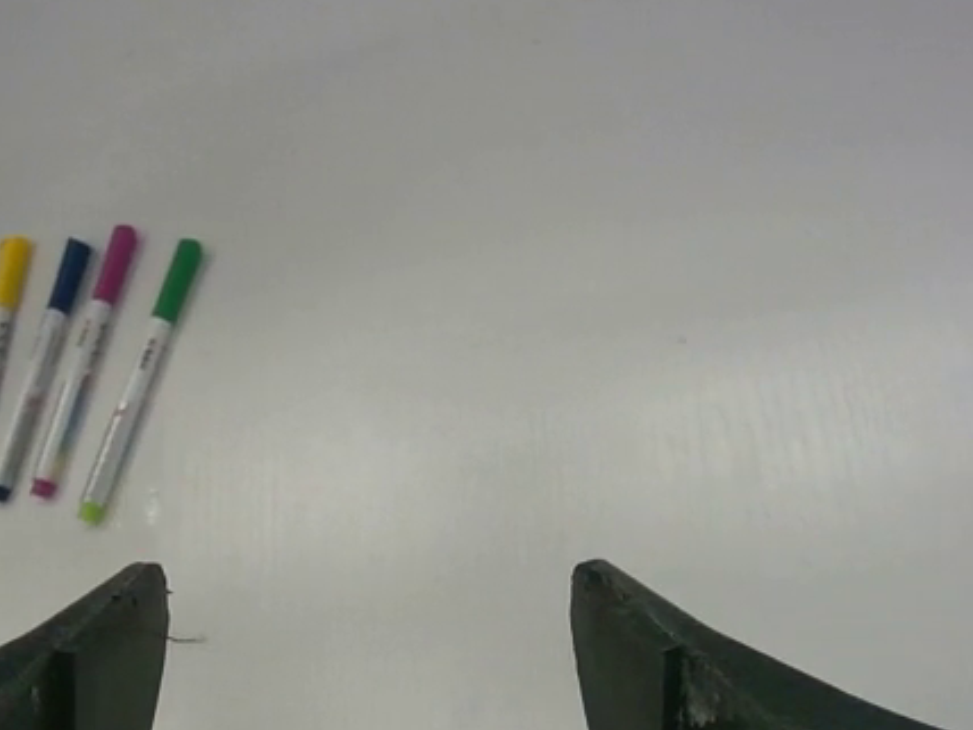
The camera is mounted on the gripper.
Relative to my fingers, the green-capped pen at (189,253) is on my left.
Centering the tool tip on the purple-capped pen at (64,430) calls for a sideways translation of 14.6 cm left.
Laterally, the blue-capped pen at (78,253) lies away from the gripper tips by 14.9 cm left.
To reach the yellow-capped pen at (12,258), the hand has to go left.
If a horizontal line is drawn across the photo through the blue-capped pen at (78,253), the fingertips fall below it.
